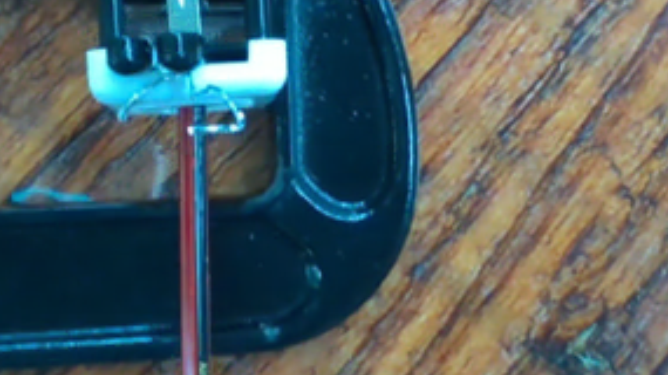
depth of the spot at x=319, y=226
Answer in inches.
about 11.8 in
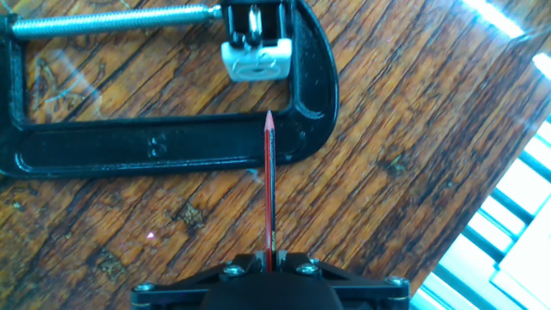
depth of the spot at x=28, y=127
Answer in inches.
about 12.3 in
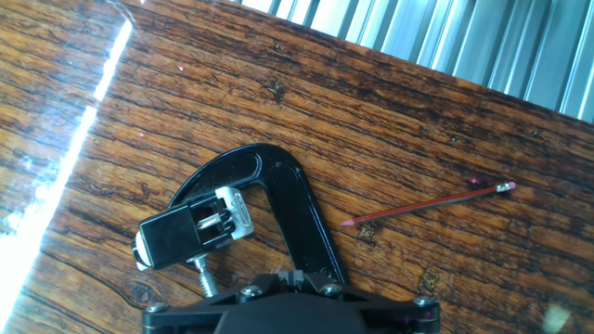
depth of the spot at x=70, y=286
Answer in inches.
about 16.8 in
